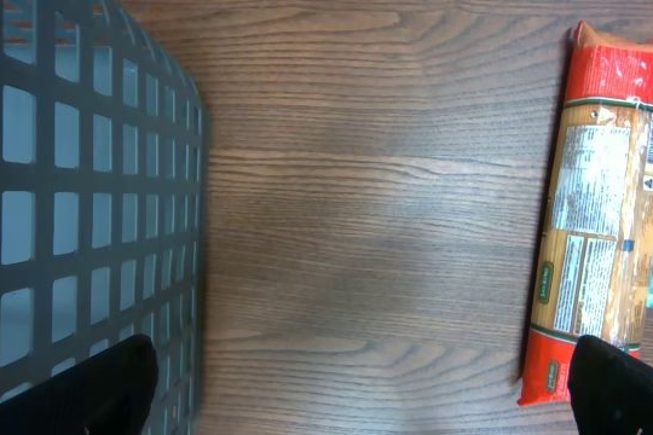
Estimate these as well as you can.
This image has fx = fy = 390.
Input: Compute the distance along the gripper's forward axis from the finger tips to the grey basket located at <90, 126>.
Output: About 12.2 cm.
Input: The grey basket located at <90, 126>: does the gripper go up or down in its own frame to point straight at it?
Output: You'd move up.
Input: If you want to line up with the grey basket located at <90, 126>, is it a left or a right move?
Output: Looks like left.
